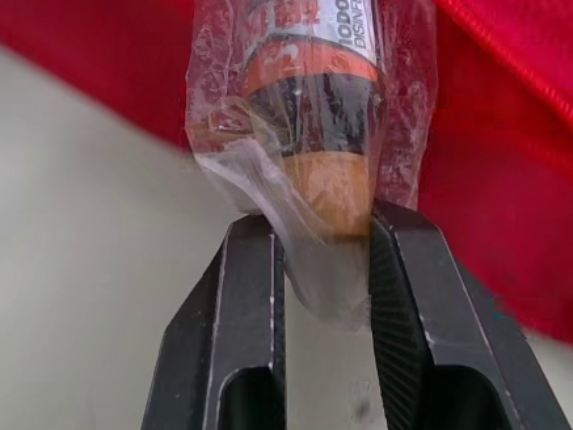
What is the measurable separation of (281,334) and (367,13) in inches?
2.43

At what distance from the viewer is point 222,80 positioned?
0.097 meters

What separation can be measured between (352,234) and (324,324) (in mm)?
22

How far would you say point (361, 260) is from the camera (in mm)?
88

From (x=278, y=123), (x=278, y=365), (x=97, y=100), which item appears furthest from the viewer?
(x=97, y=100)

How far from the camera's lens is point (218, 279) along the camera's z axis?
72 millimetres

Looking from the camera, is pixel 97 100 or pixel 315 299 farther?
pixel 97 100

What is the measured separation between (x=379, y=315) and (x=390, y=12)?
0.059 m

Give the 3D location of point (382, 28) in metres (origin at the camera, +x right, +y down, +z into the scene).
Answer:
(0.018, -0.036, 0.098)

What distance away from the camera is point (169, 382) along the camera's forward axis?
0.199 feet

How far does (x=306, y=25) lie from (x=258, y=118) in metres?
0.019

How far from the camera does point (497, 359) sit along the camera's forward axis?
62 mm

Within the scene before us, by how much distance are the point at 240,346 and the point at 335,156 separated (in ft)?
0.124

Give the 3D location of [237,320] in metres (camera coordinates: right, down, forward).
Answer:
(-0.006, 0.014, 0.067)

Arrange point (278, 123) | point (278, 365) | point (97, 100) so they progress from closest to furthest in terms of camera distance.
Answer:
point (278, 365) < point (278, 123) < point (97, 100)

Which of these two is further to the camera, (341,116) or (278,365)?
(341,116)

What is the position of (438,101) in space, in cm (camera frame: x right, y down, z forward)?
(3.2, -2.4, 11.0)

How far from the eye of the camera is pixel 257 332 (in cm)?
6.5

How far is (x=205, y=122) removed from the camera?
0.095m

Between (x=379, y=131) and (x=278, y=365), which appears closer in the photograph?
(x=278, y=365)

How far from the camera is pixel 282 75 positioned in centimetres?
8.8

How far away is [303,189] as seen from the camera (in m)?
0.085
